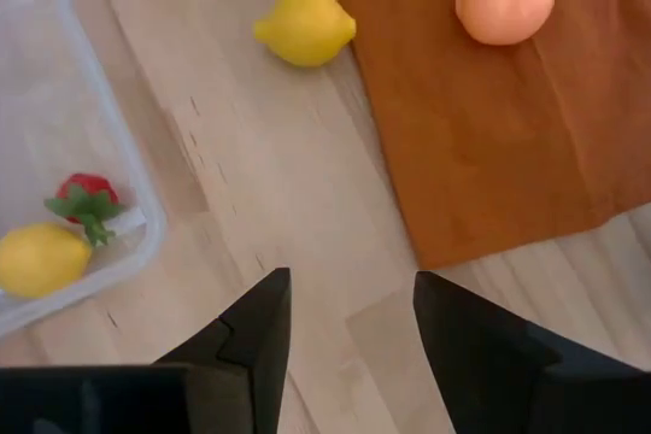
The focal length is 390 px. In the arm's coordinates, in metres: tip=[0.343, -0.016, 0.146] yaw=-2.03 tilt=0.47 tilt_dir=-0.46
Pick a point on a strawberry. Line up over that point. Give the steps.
Strawberry: pixel (84, 203)
Going straight down, the gripper lands at: (326, 273)
Gap right in the picture ≈ -0.141 m
Gap up in the picture ≈ 0.040 m
Picture right, in the arm's axes = (cos(yaw), sin(yaw)) = (cos(-2.03), sin(-2.03)) = (-0.443, -0.896)
Picture up, in the arm's axes = (-sin(yaw), cos(yaw)) = (0.896, -0.443)
Move = gap right × picture right + gap up × picture up = -0.141 × (-0.443, -0.896) + 0.040 × (0.896, -0.443) = (0.098, 0.109) m
New position = tip + move = (0.343, -0.016) + (0.098, 0.109) = (0.441, 0.093) m
Length of the move = √(0.098² + 0.109²) = 0.147 m
Lined up before the move (within 0.02 m)? 0.147 ≥ 0.02, so no
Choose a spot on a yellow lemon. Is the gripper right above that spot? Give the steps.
Yellow lemon: pixel (306, 29)
Going straight down, the gripper lands at: (326, 273)
Gap right in the picture ≈ -0.014 m
Gap up in the picture ≈ 0.146 m
Picture right, in the arm's axes = (cos(yaw), sin(yaw)) = (cos(-2.03), sin(-2.03)) = (-0.443, -0.896)
Picture up, in the arm's axes = (-sin(yaw), cos(yaw)) = (0.896, -0.443)
Move = gap right × picture right + gap up × picture up = -0.014 × (-0.443, -0.896) + 0.146 × (0.896, -0.443) = (0.137, -0.052) m
New position = tip + move = (0.343, -0.016) + (0.137, -0.052) = (0.480, -0.068) m
Length of the move = √(0.137² + (-0.052)²) = 0.147 m
Lined up (within 0.02 m)? 0.147 ≥ 0.02, so no
